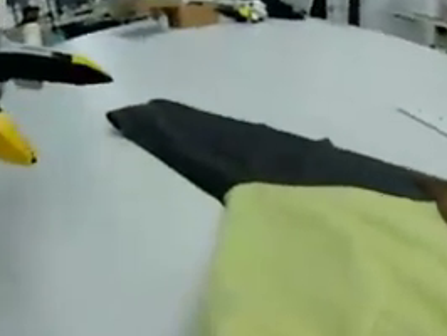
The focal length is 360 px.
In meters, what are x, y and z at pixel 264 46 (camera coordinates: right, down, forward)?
(0.099, -0.301, 0.835)

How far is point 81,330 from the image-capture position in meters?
0.186

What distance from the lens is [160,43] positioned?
1.006m

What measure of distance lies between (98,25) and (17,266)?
4.834 metres

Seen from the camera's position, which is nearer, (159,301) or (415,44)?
(159,301)

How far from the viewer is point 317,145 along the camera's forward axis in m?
0.360

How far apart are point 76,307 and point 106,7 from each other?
531.2 cm

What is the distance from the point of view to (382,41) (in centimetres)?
97.2

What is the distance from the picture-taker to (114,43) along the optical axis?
115.7cm

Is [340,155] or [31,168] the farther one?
[31,168]

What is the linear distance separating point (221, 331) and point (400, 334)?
77 mm

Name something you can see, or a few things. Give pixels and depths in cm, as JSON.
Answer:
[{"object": "garment", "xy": [397, 323], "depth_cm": 13.0}]

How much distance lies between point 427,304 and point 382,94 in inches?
16.19

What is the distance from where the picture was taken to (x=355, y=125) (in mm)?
414

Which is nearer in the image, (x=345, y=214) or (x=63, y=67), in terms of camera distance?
(x=345, y=214)

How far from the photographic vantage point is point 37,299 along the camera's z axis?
8.21 inches

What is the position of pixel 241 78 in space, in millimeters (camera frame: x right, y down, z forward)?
(30, -155, 599)

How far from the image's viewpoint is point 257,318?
139mm
